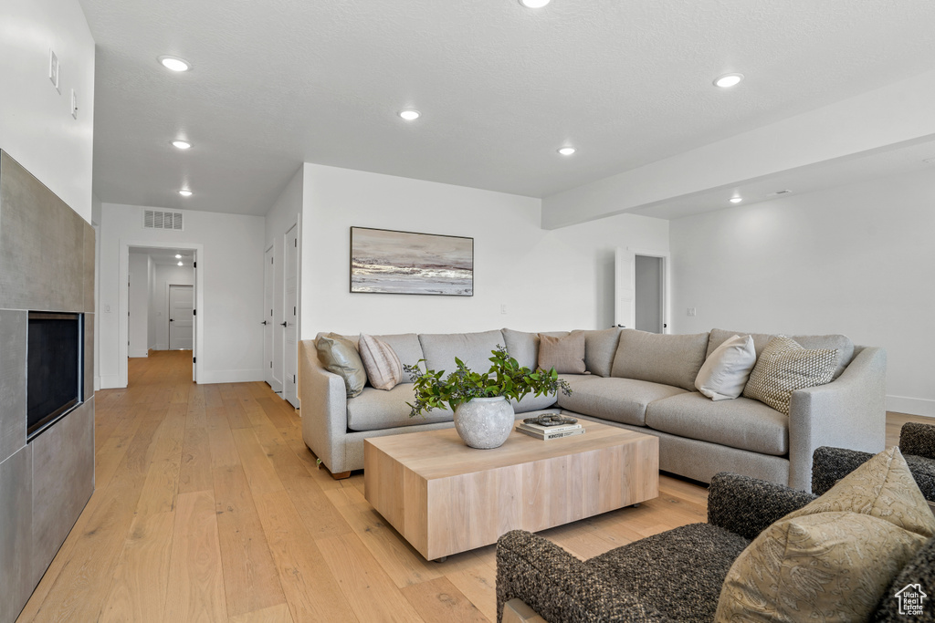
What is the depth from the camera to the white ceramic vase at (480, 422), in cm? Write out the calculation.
Edge pixels: (453, 422), (514, 422)
True size parallel to the image plane ≈ 27.9 cm
Apparent size = 514 - 453 = 61 px
Focal length ≈ 500 px
Distance from the camera = focal length * true size / apparent size = 500 * 27.9 / 61 = 228.7 cm
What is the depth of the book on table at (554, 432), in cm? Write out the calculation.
Edge pixels: (516, 431), (585, 430)
True size parallel to the image plane ≈ 35.2 cm
Apparent size = sqrt((585 - 516)^2 + (431 - 430)^2) = 69 px
Distance from the camera = focal length * true size / apparent size = 500 * 35.2 / 69 = 255.1 cm
